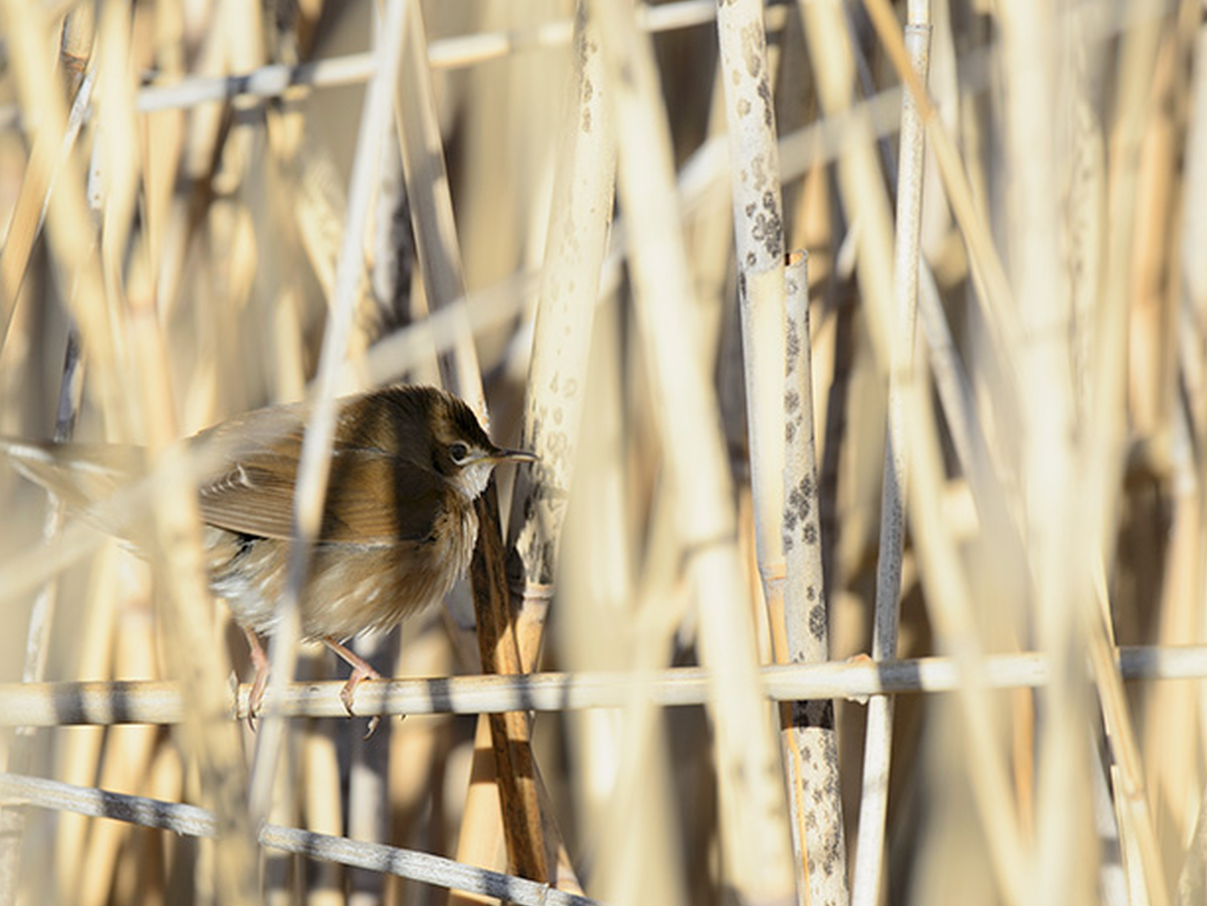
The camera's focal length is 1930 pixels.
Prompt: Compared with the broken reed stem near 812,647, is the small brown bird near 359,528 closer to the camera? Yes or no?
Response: no

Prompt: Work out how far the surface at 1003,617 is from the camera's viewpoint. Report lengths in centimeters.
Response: 44.1 cm

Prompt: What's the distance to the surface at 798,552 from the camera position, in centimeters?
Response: 39.7 cm

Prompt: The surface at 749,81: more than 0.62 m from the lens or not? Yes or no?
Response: no

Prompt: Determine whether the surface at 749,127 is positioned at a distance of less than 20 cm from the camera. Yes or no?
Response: no

